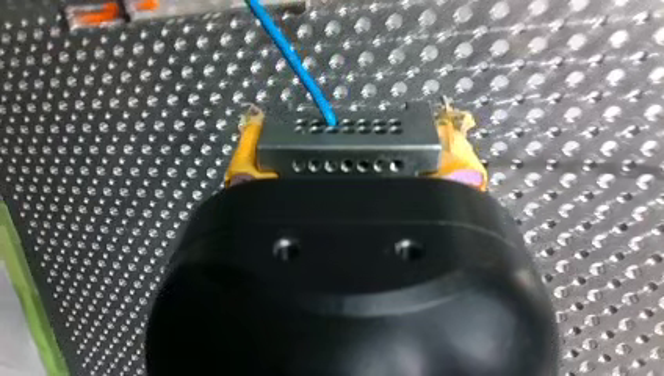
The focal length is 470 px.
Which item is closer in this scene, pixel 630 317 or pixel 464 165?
pixel 464 165

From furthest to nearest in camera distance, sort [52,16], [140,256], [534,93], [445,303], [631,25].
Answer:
[140,256], [52,16], [534,93], [631,25], [445,303]

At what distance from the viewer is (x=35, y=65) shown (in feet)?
1.335

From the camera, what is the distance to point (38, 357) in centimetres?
61.0

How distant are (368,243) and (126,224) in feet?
1.371

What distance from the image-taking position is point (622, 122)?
0.264 m

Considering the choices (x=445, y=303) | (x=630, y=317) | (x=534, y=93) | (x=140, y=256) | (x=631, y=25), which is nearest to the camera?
(x=445, y=303)

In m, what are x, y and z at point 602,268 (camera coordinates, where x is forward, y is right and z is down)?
(0.301, 0.173, 0.048)

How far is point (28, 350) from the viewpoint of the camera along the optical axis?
0.611 m

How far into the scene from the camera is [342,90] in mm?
315

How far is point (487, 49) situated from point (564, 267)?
0.150m

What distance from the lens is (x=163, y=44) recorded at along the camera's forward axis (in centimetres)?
35.2

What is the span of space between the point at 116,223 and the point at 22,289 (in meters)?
0.209

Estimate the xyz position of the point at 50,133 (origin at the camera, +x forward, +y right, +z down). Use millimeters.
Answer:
(434, -258, -54)

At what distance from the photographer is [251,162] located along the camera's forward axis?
4.88 inches

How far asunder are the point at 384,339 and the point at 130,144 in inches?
15.17

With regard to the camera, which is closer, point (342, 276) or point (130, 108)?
point (342, 276)

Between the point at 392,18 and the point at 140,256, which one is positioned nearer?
the point at 392,18

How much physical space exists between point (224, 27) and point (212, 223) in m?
0.275

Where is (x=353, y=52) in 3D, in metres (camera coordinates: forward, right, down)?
(0.303, 0.014, -0.090)

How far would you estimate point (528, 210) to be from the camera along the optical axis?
0.303m

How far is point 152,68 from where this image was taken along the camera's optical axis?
364 millimetres

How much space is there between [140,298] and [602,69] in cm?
44.6
